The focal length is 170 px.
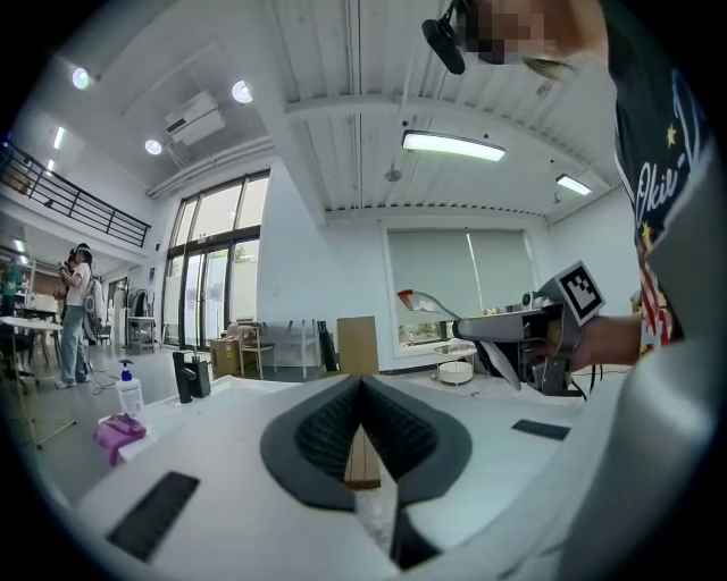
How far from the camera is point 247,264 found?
317.9 cm

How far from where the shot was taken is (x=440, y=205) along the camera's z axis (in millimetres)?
2871

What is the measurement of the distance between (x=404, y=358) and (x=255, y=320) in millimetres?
2585

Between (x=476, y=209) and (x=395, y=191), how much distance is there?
1803 mm

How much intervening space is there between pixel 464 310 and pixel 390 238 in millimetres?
1867

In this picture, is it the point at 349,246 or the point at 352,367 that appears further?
the point at 349,246

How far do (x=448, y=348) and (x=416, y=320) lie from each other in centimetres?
79.1

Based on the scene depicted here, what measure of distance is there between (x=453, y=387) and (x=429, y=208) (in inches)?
114.14

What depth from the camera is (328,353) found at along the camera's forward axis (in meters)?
2.427

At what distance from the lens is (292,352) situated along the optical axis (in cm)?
244.2

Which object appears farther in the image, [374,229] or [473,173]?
[374,229]

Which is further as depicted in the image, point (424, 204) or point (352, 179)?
point (424, 204)

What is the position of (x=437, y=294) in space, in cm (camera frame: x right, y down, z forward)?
(134.8, 16.2, 283.4)

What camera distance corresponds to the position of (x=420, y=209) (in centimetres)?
286.2

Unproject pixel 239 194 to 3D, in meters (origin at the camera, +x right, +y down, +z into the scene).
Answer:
(-3.022, -2.263, 3.449)

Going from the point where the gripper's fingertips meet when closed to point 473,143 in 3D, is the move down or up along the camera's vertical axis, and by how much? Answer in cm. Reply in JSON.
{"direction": "up", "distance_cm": 142.2}

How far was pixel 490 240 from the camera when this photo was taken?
3071 millimetres

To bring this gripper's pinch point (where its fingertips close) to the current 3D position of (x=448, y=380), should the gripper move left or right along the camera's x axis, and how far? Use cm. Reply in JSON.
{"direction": "right", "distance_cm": 111.0}

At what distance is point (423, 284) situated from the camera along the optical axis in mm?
2854

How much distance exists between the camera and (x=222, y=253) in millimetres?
3235

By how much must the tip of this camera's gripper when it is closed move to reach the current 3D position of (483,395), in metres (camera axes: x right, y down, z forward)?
(1.319, 1.144, 1.319)

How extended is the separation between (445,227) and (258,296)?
12.053ft

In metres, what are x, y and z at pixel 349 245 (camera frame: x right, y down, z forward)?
(-0.192, -0.675, 2.863)

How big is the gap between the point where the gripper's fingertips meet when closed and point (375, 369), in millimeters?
2635

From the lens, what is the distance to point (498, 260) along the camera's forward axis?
300.1 centimetres
